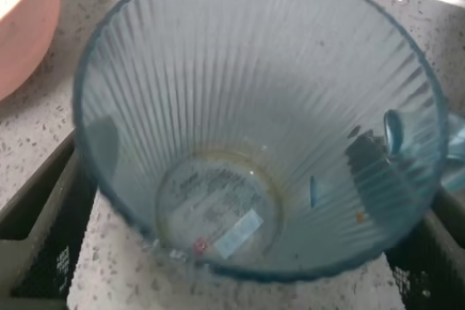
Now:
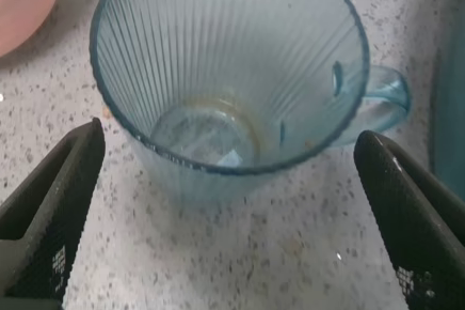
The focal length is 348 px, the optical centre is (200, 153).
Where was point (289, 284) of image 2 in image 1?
out of view
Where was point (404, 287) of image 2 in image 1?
on the gripper
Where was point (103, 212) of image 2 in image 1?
[100, 289]
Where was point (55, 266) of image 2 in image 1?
on the gripper
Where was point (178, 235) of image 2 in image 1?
out of view
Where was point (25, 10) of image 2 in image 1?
[11, 57]
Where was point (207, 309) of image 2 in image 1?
out of view
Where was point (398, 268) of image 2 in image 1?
on the gripper
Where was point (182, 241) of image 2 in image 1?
out of view
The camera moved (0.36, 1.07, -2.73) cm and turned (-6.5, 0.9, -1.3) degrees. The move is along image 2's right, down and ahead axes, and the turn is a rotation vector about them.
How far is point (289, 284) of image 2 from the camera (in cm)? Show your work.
Same point in image 1: out of view, so can't triangulate
Estimated depth ≈ 18.6 cm
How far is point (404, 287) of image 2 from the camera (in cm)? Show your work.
Same point in image 1: it moves with the camera, so can't triangulate
Estimated depth ≈ 9.2 cm
